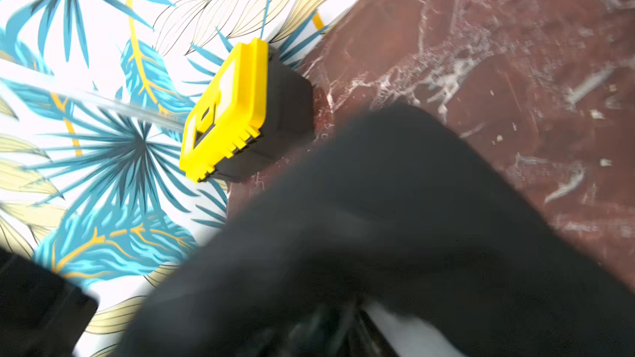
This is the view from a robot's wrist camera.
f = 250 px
Right now, the yellow-lidded toolbox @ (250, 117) is 35.8 cm from the gripper tips.
